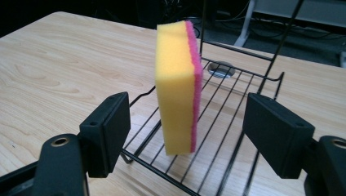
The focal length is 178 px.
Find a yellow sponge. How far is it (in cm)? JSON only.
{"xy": [176, 86], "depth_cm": 11.0}
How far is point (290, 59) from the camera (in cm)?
33.6
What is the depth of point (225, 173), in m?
0.202
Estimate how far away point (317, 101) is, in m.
0.265
